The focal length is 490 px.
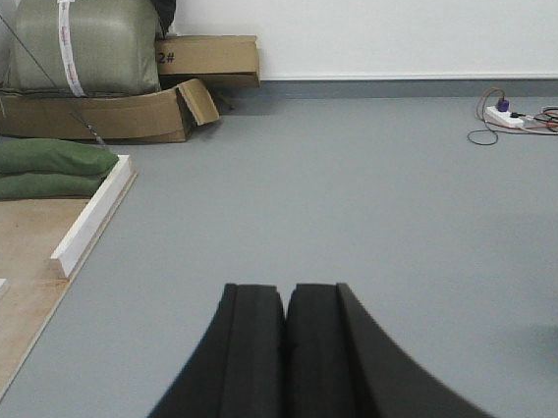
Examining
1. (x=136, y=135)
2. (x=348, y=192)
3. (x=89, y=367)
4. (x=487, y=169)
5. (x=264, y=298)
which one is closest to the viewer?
(x=264, y=298)

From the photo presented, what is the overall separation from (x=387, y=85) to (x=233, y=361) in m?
2.711

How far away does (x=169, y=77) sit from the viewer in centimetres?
236.9

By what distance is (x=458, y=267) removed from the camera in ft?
4.926

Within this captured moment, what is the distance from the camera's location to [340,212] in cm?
176.5

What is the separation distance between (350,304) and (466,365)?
47.83 inches

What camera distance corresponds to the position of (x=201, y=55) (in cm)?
234.0

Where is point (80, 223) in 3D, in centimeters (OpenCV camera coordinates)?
(-64.2, 4.5, 159.5)

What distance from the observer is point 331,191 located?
188.7 cm

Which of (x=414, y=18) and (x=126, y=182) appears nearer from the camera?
(x=126, y=182)

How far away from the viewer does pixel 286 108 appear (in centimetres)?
260.7

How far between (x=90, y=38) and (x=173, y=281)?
1187 millimetres

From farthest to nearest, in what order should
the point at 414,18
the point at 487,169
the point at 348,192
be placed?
1. the point at 414,18
2. the point at 487,169
3. the point at 348,192

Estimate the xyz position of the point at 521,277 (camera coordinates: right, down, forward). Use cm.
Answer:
(71.9, 20.2, 146.1)

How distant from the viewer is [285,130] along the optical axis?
2.383 metres

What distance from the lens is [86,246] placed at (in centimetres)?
161.8

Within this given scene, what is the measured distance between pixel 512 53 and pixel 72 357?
97.11 inches

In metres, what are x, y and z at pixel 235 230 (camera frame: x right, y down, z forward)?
(-0.152, 0.073, 1.697)

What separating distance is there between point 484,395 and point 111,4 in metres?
2.004

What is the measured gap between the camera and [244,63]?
2328 mm

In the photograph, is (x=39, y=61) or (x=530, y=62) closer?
(x=39, y=61)

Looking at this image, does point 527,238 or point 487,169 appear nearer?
point 527,238

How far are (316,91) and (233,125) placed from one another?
553mm
